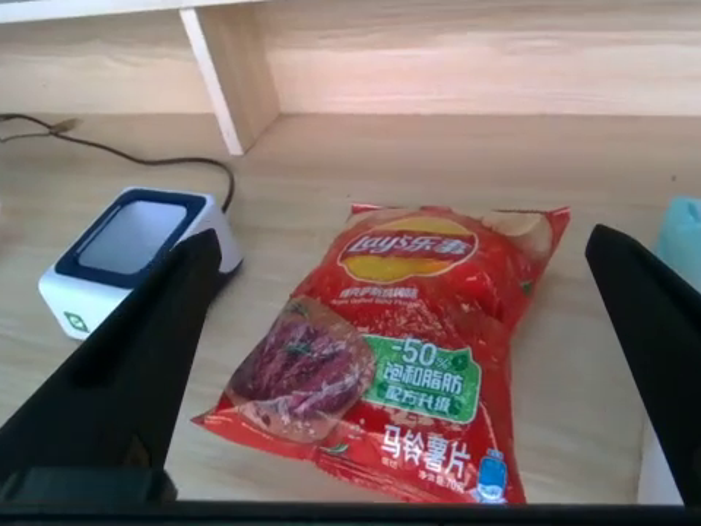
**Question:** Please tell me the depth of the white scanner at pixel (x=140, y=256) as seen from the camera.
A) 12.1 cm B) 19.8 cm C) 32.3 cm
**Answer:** C

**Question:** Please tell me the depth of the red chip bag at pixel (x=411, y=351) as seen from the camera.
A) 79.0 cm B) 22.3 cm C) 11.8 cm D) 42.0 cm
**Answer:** B

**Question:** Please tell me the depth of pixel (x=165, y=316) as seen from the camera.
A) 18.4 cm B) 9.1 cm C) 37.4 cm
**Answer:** B

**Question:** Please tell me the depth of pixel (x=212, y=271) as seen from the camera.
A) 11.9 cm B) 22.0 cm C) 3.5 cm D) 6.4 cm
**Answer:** A

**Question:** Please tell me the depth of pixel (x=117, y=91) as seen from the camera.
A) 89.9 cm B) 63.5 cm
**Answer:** B

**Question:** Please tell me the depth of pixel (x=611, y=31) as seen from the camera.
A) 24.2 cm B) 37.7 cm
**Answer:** B

